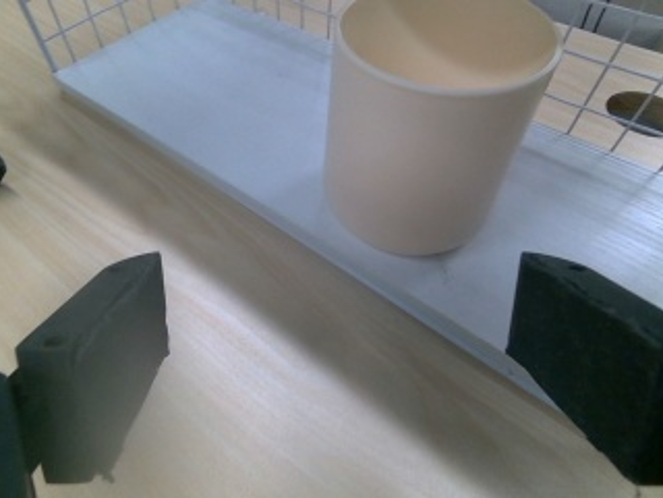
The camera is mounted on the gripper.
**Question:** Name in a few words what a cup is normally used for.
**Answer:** Holding drinks

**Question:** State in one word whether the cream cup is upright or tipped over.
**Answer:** Upright

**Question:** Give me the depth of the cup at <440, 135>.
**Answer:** Close to 15.7 cm.

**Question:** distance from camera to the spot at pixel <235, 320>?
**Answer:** It's roughly 21.1 cm from the lens.

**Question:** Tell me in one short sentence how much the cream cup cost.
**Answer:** I can't tell the cup's price from the photo.

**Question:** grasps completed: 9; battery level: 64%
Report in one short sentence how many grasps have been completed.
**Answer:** 9 grasps have been completed.

